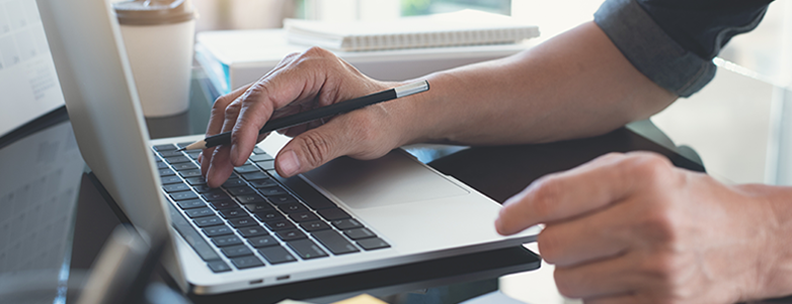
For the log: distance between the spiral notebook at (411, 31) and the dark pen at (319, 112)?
around 250 mm

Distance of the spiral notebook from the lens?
around 828 mm

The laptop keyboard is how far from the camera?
around 527 mm

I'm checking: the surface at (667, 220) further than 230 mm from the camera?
yes

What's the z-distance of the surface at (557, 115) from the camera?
around 727 mm

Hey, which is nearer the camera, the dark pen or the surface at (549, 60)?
the dark pen

